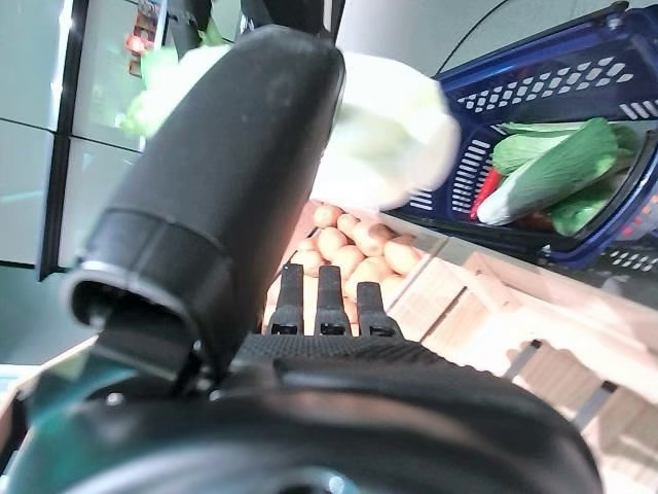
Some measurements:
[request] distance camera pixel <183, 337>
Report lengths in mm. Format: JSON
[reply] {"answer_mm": 55}
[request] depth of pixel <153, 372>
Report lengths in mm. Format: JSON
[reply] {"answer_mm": 53}
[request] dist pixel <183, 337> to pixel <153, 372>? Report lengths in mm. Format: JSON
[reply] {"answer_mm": 7}
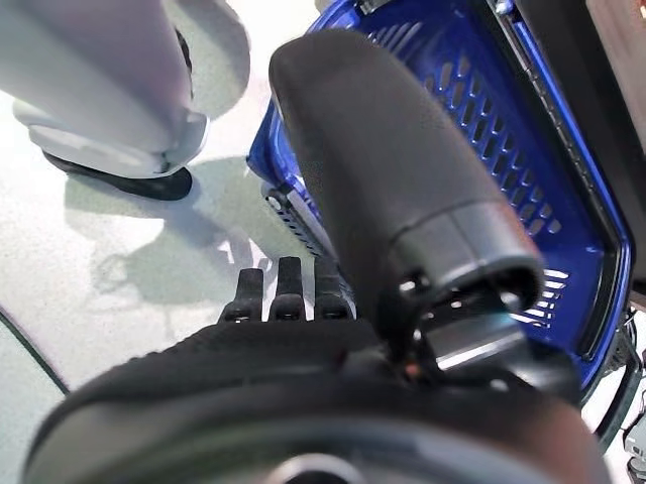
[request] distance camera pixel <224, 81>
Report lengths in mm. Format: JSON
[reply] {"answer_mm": 527}
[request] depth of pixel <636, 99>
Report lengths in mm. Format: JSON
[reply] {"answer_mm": 318}
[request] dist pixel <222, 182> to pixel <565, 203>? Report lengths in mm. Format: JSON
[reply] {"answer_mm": 504}
